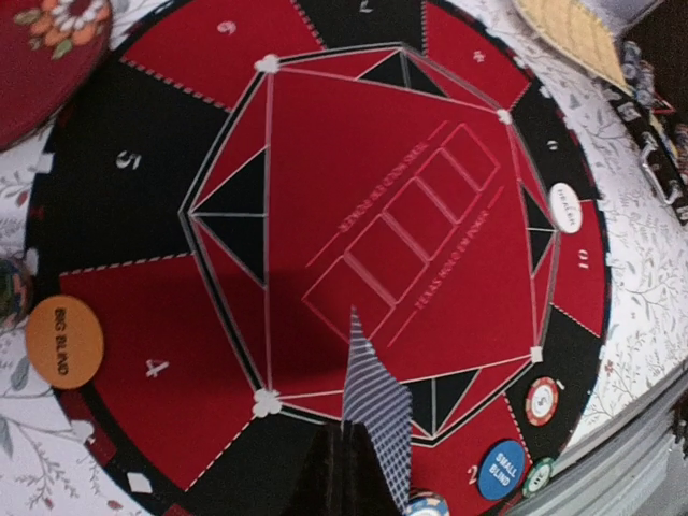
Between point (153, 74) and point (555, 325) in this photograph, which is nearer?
point (153, 74)

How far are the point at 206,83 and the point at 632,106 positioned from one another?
1.680 ft

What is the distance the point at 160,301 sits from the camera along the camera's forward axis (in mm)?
174

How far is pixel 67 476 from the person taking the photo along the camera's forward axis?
0.449ft

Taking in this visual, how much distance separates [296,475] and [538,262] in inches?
9.29

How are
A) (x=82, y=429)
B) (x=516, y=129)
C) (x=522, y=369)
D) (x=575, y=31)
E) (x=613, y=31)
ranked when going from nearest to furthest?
(x=82, y=429)
(x=522, y=369)
(x=516, y=129)
(x=575, y=31)
(x=613, y=31)

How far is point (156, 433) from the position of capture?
0.160 m

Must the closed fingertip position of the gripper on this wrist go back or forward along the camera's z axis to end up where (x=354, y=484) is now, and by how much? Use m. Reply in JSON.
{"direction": "back", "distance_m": 0.029}

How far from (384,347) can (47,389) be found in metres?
0.195

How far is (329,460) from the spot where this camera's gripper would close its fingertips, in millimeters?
21

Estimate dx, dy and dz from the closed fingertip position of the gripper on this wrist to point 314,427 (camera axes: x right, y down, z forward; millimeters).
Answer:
(-15, 45, 95)

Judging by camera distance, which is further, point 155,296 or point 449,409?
point 449,409

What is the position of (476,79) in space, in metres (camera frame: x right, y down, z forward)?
(0.119, -0.153, 0.283)

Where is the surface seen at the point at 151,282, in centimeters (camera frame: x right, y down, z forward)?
(-9.9, 1.5, 17.3)

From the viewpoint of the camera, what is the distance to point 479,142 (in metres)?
0.267

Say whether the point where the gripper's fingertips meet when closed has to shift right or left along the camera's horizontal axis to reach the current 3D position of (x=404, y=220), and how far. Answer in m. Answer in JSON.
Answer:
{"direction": "right", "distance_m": 0.040}

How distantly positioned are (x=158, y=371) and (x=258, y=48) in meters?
0.208

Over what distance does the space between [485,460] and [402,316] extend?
127mm

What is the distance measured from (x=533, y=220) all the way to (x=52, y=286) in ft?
1.109

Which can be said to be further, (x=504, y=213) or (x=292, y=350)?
(x=504, y=213)

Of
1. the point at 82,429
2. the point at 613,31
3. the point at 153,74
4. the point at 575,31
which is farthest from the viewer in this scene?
the point at 613,31

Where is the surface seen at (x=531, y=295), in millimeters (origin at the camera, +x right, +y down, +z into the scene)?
(149, 33, 259)

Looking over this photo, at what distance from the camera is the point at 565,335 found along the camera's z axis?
0.269 metres

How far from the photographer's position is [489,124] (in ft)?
0.905

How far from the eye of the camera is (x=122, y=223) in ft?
0.565

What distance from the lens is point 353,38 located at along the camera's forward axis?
244mm

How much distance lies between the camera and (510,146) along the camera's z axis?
280mm
